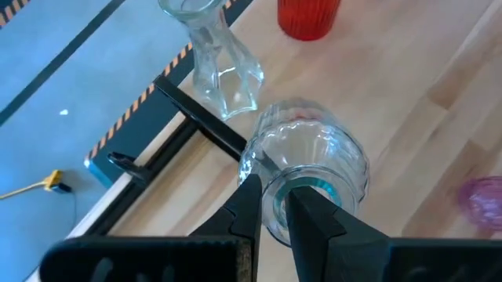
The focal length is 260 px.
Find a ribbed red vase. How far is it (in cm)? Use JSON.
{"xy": [306, 16], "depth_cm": 22.6}
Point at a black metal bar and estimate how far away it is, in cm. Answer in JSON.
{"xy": [227, 139], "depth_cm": 20.9}
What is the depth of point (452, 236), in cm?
33.2
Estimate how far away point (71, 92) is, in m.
1.426
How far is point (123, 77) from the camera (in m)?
1.418
